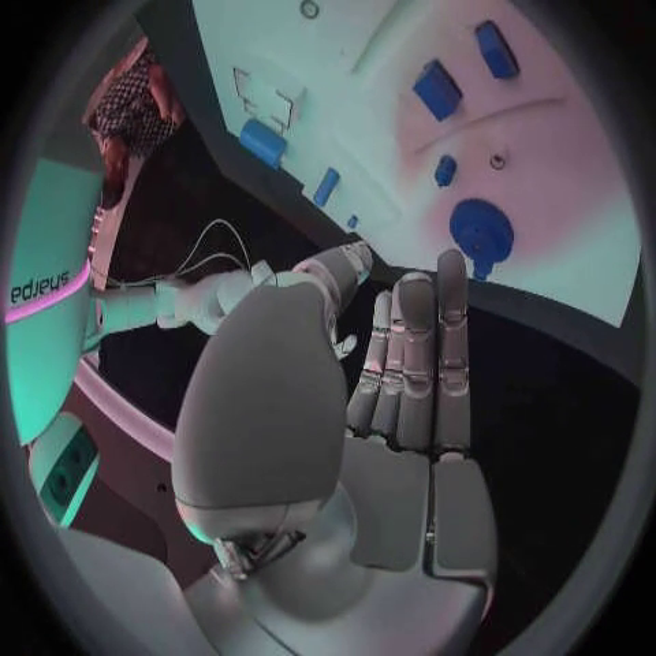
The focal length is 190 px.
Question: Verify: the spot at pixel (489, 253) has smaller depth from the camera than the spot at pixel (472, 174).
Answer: No.

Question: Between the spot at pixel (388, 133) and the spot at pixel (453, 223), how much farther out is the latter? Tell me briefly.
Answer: Looks like 3 cm.

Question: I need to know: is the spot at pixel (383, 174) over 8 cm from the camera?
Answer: Yes.

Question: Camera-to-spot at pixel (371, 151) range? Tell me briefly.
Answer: 14 cm, roughly.

